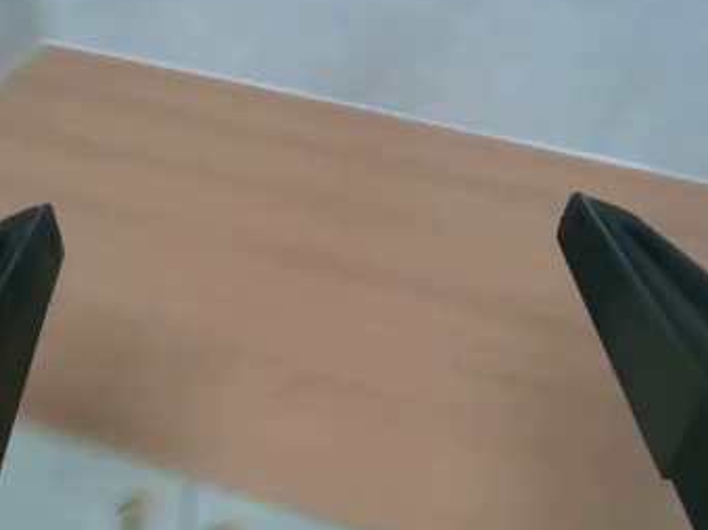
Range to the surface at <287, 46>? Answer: ~93.0cm.
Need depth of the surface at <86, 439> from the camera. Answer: ~49.1cm.
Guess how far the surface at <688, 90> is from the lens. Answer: ~88.5cm.
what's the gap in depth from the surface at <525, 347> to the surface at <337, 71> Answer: ~27.7cm.
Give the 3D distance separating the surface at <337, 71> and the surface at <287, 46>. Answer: ~7.7cm.
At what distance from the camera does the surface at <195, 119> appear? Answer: ~83.9cm.
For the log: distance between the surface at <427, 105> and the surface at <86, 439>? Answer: ~65.0cm.
